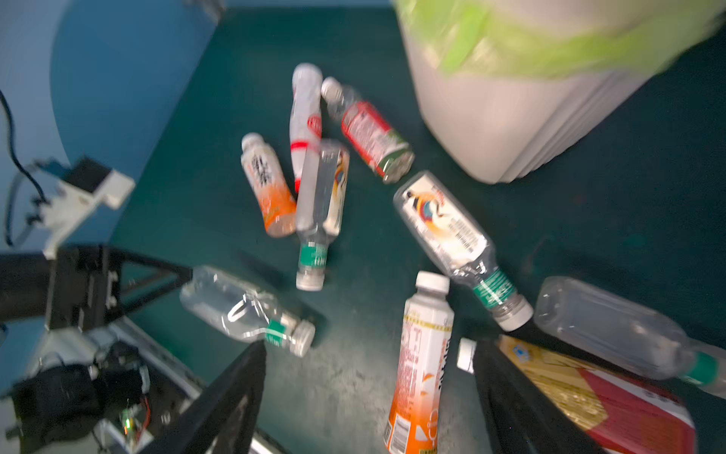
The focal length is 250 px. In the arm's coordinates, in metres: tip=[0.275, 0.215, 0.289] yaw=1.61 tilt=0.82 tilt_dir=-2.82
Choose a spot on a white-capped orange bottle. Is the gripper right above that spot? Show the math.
White-capped orange bottle: at (424, 362)
Going straight down, the gripper lands at: (417, 315)
Offset right in the image ≈ 0.004 m
Offset up in the image ≈ -0.046 m
Image right, in the arm's axes = (cos(yaw), sin(yaw)) = (cos(1.61), sin(1.61)) = (-0.039, 0.999)
Image up, in the arm's axes = (-sin(yaw), cos(yaw)) = (-0.999, -0.039)
Move = offset right × image right + offset up × image up = 0.004 × (-0.039, 0.999) + (-0.046) × (-0.999, -0.039) = (0.046, 0.006) m
Goal = tip + move = (0.275, 0.215) + (0.046, 0.006) = (0.321, 0.221) m
Length of the move = √(0.046² + 0.006²) = 0.046 m
Lined up (within 0.02 m)? 0.046 ≥ 0.02, so no
